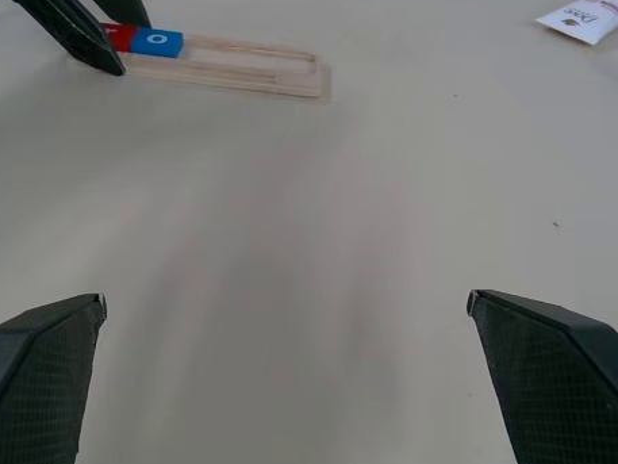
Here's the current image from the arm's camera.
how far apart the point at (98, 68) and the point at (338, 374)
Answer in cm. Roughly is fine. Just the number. 25
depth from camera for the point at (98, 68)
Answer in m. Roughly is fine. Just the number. 0.33
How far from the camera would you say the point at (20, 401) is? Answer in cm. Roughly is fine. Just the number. 6
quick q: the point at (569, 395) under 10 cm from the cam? yes
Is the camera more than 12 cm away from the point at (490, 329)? no
